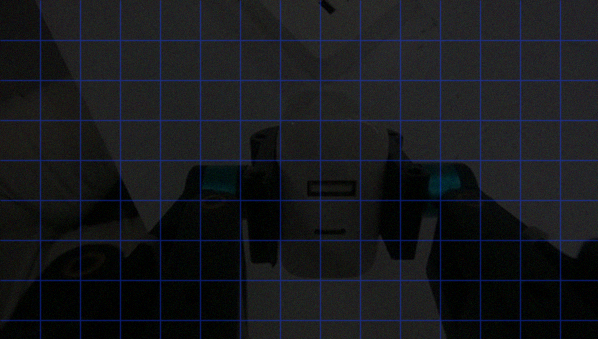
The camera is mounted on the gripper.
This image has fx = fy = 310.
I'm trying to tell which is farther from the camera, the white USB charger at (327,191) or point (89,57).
Point (89,57) is deeper.
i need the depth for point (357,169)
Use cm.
9.1 cm, roughly.
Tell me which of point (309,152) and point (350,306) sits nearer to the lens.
Looks like point (309,152).
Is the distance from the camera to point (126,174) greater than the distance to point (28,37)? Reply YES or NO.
NO
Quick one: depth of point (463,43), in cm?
20.9 cm, roughly.
